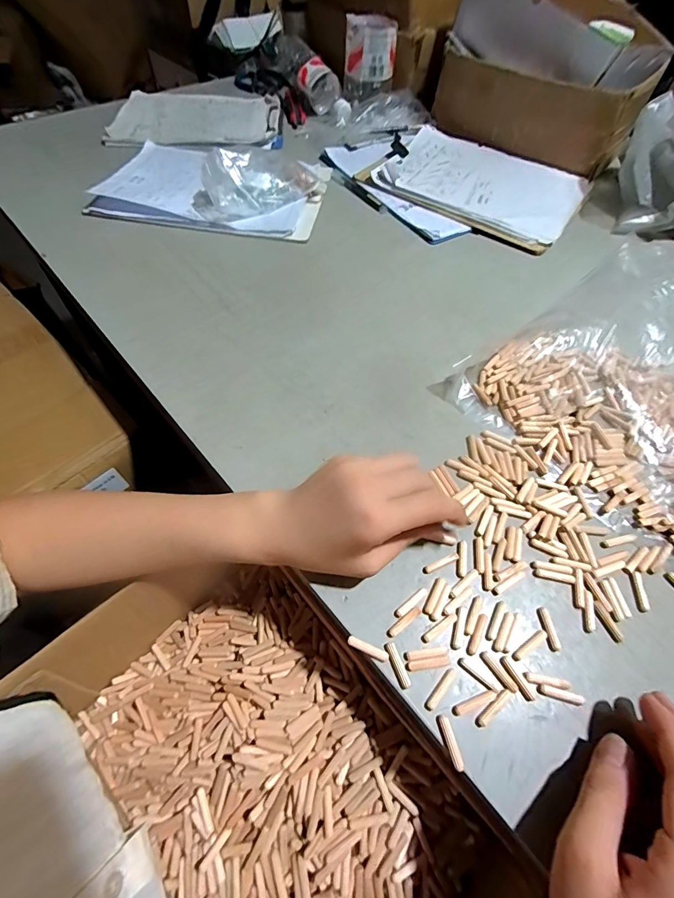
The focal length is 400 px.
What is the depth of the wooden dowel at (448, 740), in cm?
25.4
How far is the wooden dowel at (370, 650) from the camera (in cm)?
28.0
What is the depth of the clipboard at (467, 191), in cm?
64.0
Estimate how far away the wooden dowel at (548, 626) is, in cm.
29.3
